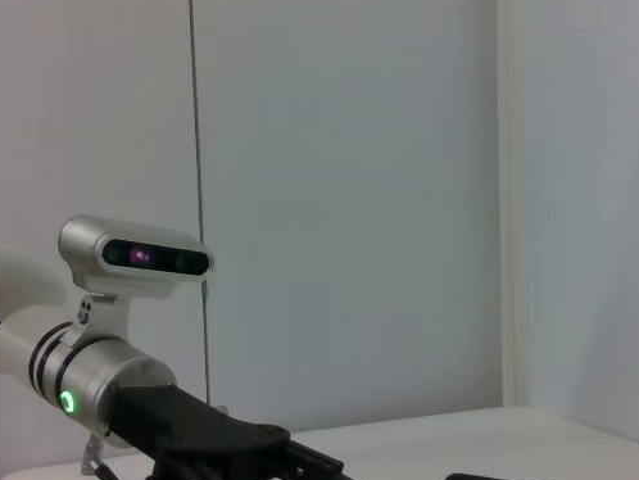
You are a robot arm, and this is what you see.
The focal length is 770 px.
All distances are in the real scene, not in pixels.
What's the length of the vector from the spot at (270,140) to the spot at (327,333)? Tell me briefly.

About 206 millimeters, straight-line.

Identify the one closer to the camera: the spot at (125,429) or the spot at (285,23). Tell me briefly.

It's the spot at (125,429).

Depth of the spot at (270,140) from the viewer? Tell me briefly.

762 millimeters from the camera.

